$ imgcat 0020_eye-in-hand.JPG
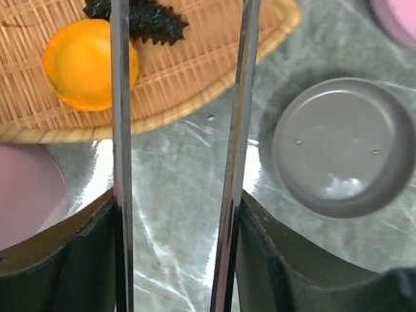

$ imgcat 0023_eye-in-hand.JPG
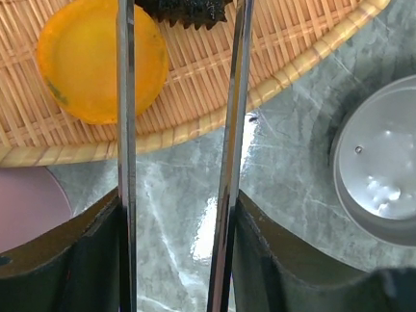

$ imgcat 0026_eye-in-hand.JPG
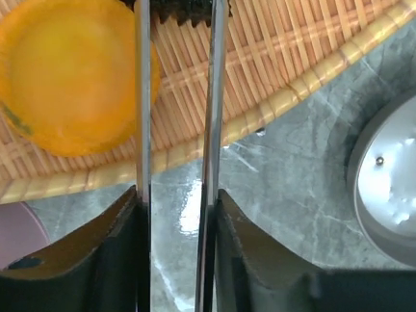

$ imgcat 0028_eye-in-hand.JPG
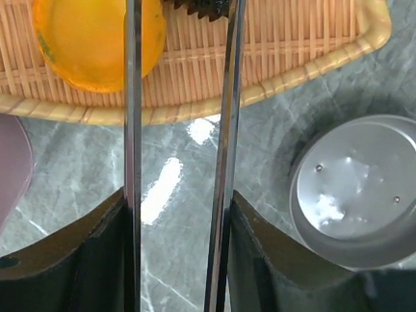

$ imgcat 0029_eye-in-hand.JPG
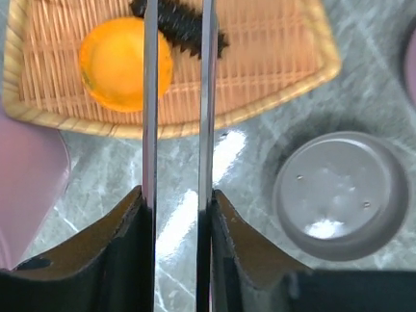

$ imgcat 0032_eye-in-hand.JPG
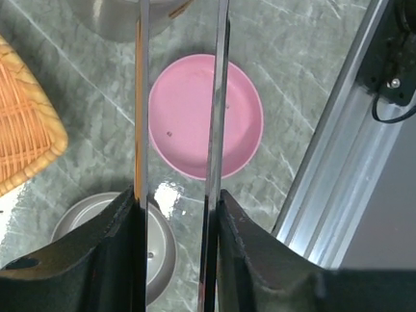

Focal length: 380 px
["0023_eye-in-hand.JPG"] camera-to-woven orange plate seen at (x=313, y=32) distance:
0.204 meters
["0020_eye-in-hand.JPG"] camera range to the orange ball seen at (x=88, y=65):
0.255 meters
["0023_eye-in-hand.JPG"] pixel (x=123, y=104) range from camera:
0.139 meters
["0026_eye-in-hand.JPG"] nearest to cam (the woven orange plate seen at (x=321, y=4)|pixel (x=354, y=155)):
The woven orange plate seen at (x=321, y=4)
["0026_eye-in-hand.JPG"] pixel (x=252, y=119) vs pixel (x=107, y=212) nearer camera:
Pixel (x=107, y=212)
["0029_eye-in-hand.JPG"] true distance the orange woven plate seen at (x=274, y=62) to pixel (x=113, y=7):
0.122 meters
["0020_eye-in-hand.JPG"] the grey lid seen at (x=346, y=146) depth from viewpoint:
0.317 meters
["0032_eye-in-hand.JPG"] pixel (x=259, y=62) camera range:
0.373 meters
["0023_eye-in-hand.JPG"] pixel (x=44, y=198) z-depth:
0.202 meters
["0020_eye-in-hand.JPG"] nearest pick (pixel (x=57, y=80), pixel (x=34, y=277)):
Pixel (x=34, y=277)
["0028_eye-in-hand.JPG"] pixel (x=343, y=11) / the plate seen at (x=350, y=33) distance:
0.012 meters
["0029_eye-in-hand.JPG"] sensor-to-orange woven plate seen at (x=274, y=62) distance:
0.278 meters
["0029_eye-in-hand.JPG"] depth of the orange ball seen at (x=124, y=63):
0.252 meters
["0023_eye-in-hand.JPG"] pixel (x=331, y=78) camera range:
0.243 meters
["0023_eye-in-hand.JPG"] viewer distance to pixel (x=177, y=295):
0.272 meters
